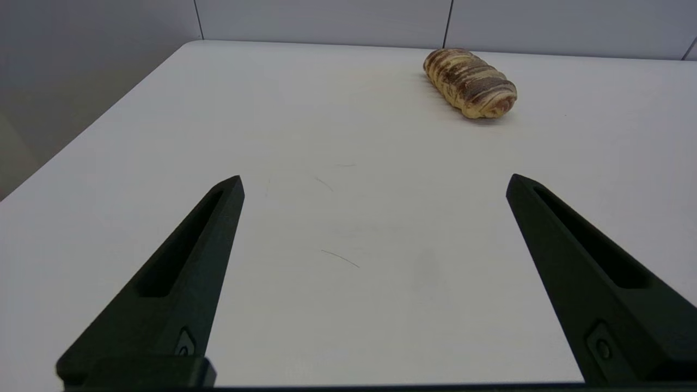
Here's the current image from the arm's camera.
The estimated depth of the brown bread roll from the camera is 39 cm.
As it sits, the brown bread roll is 4 cm tall.
